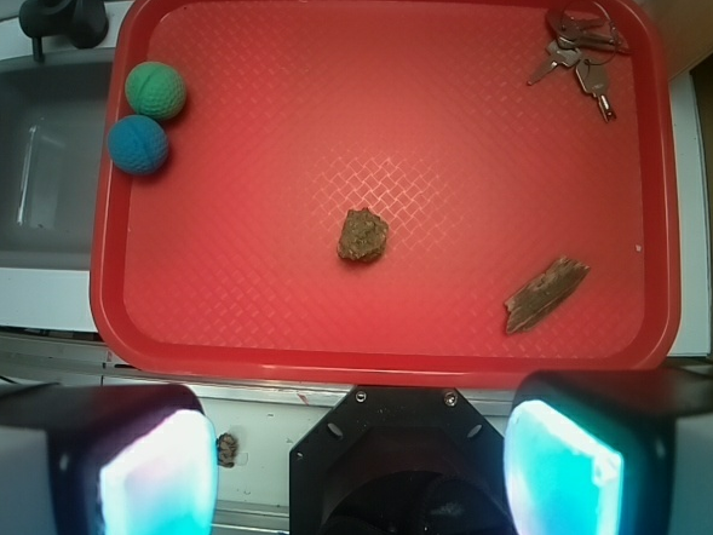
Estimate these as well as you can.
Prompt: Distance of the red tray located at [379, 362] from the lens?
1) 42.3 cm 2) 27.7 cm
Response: 2

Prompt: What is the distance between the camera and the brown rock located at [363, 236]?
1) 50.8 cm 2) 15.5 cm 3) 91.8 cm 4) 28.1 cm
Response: 4

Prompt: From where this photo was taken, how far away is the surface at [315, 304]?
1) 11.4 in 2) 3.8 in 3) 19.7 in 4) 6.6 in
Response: 1

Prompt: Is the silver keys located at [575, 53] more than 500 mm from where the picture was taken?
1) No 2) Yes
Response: 1

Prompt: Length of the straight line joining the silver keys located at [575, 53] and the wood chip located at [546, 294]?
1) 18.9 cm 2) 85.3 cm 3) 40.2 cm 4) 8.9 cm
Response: 1

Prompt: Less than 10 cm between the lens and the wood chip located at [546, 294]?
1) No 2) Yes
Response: 1

